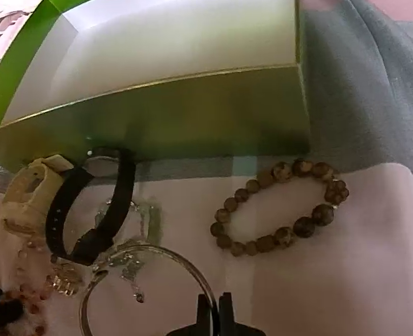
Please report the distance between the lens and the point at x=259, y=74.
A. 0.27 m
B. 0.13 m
B
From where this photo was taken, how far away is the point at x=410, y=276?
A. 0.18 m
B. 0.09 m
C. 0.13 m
C
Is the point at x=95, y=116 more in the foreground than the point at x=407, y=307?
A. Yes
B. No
B
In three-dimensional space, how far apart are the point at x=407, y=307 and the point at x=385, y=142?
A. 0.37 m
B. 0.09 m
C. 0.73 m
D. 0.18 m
B
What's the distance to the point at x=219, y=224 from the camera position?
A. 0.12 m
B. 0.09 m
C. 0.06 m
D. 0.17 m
D
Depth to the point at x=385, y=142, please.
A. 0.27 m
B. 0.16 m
B
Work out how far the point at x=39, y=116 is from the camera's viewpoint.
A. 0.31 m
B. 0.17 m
B
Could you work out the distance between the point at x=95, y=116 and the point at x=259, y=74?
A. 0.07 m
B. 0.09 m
B
